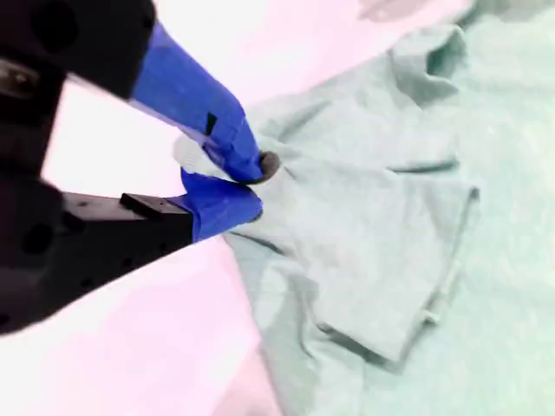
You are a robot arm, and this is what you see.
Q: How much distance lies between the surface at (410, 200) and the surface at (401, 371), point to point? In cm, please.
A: 7.5 cm
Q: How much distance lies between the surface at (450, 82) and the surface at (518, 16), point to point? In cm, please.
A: 5.6 cm
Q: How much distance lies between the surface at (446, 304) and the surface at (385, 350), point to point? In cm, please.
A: 3.1 cm
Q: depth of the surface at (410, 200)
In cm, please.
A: 16.2 cm
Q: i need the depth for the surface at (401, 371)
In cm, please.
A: 13.8 cm
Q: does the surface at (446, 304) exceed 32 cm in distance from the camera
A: nope
